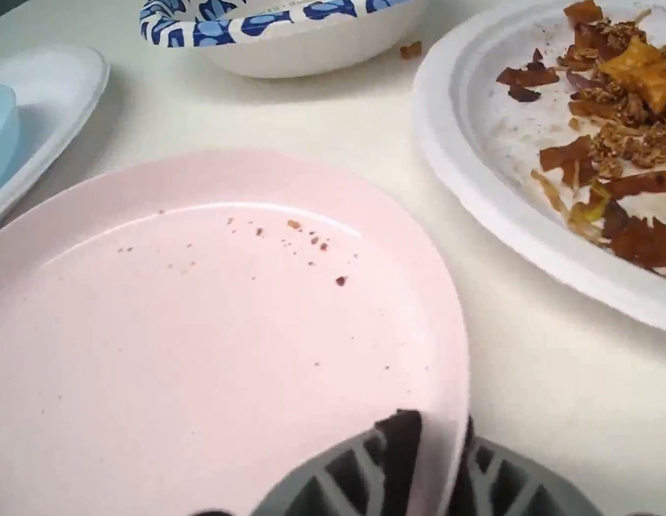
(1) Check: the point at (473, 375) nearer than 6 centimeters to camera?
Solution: Nope.
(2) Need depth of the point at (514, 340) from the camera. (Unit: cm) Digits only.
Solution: 12.9
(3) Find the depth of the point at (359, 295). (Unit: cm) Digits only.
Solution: 15.3
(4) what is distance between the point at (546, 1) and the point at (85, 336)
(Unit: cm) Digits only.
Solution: 26.6
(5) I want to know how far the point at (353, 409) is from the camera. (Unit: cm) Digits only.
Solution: 12.6
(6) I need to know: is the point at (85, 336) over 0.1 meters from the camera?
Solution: Yep.
